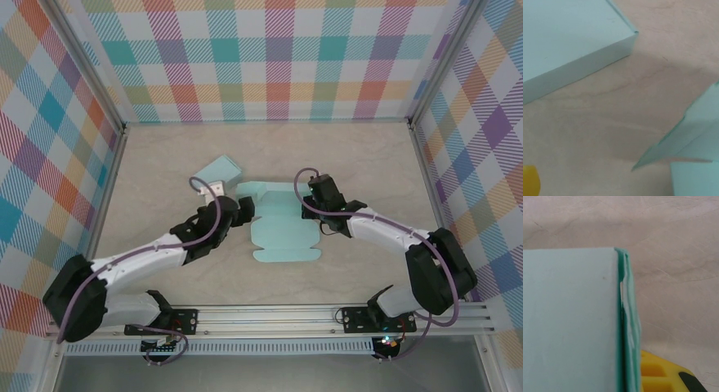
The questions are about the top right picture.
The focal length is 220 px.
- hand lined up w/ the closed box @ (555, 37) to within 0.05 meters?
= Nope
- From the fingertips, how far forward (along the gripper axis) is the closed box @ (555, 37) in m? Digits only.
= 0.159
